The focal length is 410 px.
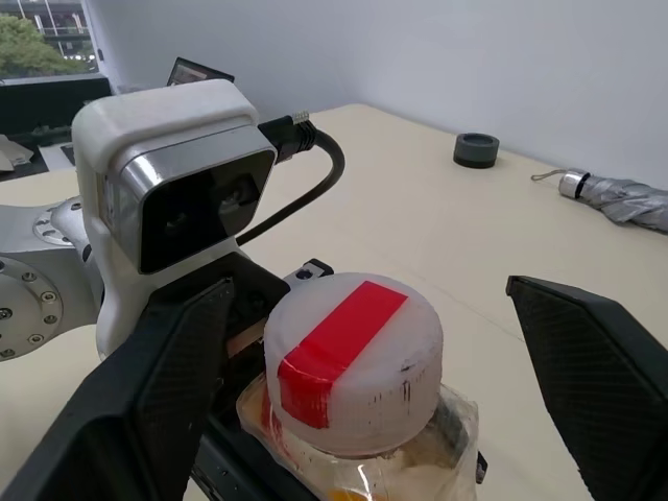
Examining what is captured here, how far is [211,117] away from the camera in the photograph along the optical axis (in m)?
0.110

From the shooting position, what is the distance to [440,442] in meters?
0.101

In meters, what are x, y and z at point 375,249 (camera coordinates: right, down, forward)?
(0.051, 0.000, 0.440)

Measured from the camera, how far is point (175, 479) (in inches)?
2.61

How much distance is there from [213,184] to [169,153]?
0.049ft

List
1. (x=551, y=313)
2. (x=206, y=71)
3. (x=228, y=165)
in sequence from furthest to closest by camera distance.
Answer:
1. (x=206, y=71)
2. (x=228, y=165)
3. (x=551, y=313)

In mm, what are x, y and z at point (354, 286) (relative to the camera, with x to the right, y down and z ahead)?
(7, 9, 103)

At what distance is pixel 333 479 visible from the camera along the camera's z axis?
0.095m

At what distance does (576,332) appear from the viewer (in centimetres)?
7.5

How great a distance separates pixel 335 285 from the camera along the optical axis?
0.104 m

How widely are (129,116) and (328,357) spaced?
0.073 metres

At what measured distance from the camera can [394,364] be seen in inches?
3.27

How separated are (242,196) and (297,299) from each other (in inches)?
1.76

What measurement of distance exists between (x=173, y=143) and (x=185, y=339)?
0.053 m

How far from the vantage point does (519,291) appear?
9.6 cm

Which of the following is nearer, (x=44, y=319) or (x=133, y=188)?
(x=133, y=188)

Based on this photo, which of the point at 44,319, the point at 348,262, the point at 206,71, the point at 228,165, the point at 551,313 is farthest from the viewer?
the point at 206,71

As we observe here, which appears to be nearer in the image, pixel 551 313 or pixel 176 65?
pixel 551 313

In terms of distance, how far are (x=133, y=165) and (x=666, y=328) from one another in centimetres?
42.3

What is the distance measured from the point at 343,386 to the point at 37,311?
6.66 inches

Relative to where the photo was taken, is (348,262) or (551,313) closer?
(551,313)

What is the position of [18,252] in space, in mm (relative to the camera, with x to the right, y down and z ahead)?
(-130, 1, 173)

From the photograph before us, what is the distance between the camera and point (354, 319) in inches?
3.69
